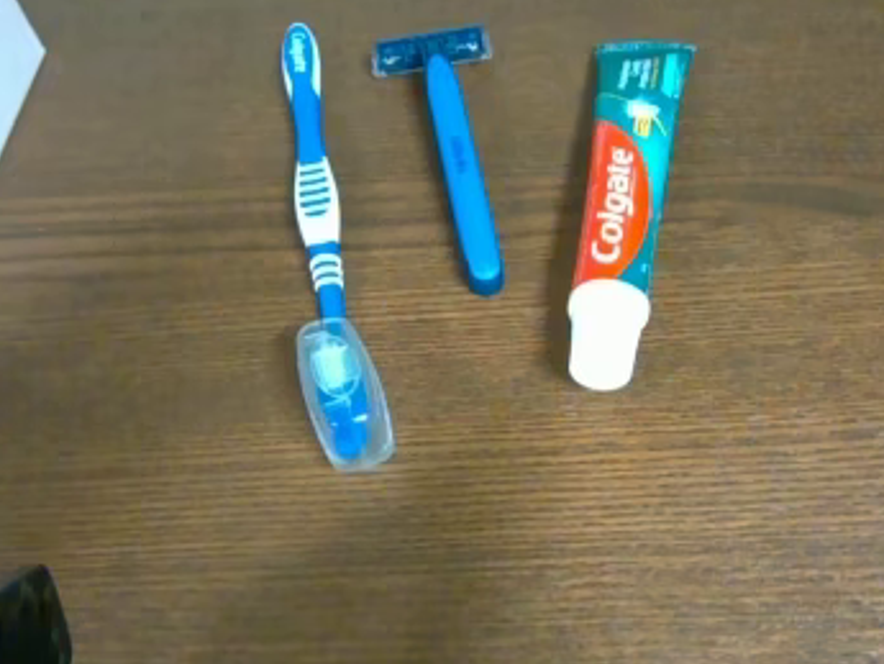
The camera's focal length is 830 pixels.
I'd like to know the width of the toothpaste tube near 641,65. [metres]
0.021 m
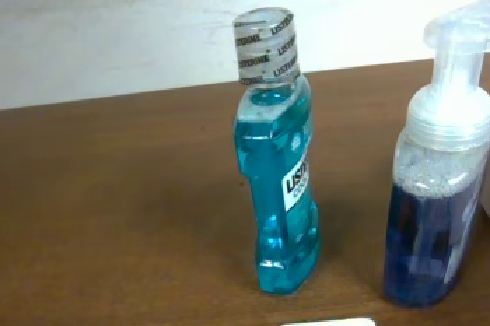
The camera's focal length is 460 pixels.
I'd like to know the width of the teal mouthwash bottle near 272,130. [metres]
0.040 m
